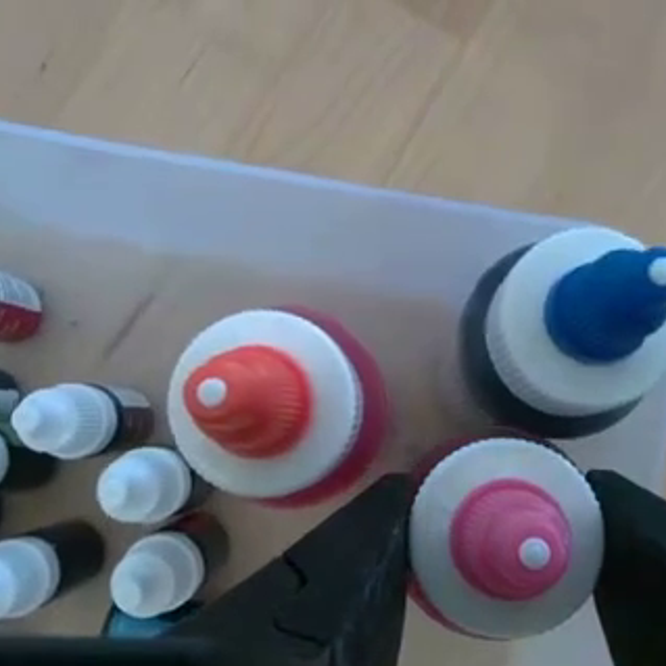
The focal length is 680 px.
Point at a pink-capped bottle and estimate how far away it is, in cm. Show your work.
Position in the image: (508, 537)
Endpoints: (506, 435), (506, 637)
Span in the image = 637 − 435 = 202 px
Actual span ≈ 2.7 cm
Distance from the camera = focal length × actual span / span in the image = 680 × 2.7 / 202 = 9.1 cm
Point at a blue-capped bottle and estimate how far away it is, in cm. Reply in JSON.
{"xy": [579, 330], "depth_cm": 9.7}
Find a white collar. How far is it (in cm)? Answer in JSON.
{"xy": [426, 562], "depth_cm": 9.1}
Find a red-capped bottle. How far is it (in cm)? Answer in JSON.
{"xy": [264, 401], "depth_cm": 9.3}
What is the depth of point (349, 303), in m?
0.20
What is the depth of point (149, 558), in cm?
14.8
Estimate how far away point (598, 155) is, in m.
0.20
